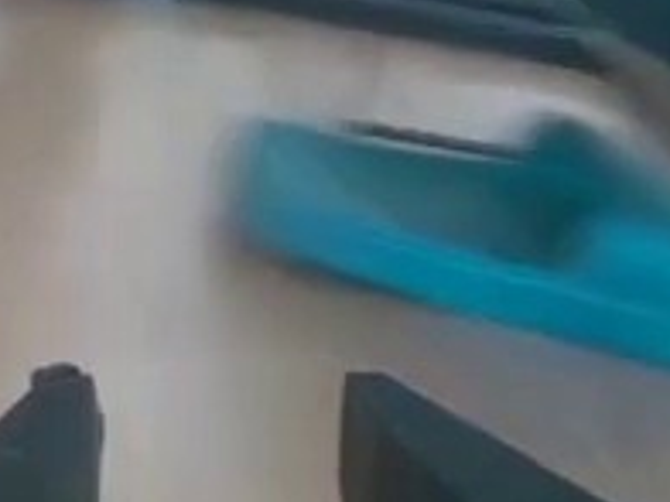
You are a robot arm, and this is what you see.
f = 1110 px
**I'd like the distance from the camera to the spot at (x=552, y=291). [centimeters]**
Maybe 44.8 centimeters.

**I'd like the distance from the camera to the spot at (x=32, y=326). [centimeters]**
Maybe 37.7 centimeters.

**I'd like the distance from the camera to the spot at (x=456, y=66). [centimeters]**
Maybe 71.9 centimeters.

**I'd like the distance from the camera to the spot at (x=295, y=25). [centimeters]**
Maybe 71.6 centimeters.

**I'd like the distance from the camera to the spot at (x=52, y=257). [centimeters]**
Maybe 41.8 centimeters.

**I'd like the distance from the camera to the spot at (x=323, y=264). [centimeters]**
Maybe 44.9 centimeters.

